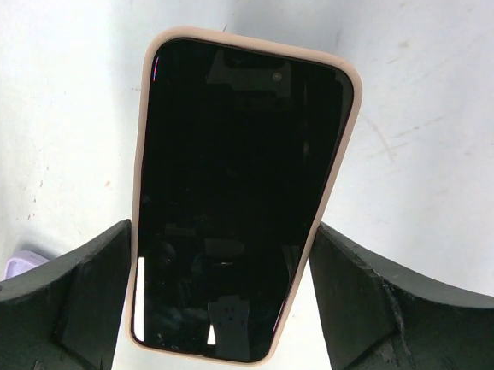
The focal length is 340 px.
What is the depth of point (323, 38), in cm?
18.8
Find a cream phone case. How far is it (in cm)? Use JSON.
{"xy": [206, 35], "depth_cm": 10.9}
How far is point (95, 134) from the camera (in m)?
0.229
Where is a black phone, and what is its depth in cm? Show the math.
Location: (246, 123)
Edges: (136, 182), (320, 213)
Size in pixels = √((320 - 136)² + (213 - 182)²) = 187 px
Actual size ≈ 7.2 cm
Depth = focal length × actual size / size in pixels = 340 × 7.2 / 187 = 13.1 cm
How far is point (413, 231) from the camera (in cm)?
21.1
